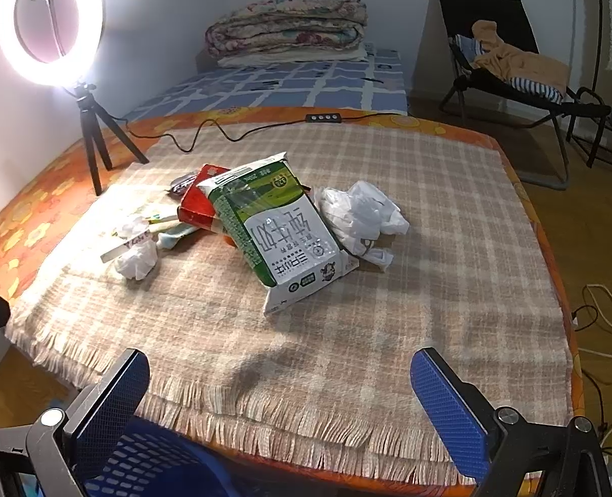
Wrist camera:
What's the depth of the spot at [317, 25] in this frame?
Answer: approx. 1081 millimeters
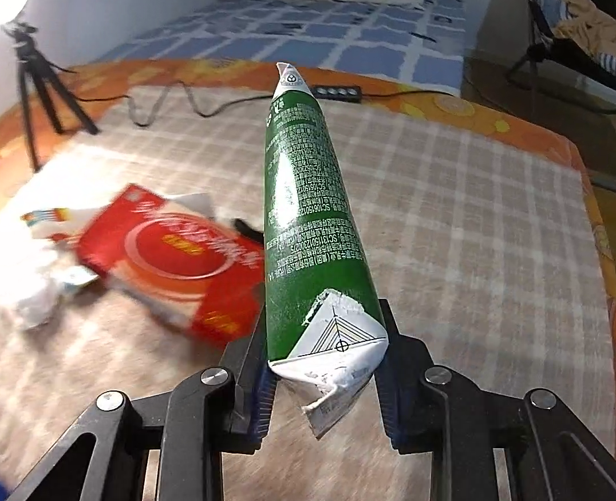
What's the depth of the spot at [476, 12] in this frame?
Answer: approx. 1217 millimeters
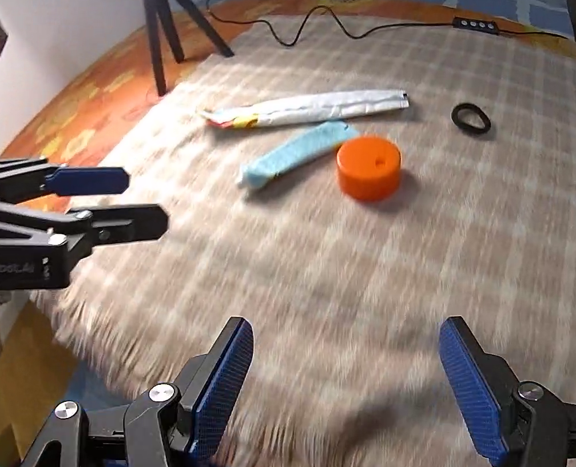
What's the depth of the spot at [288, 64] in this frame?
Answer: approx. 387 millimeters
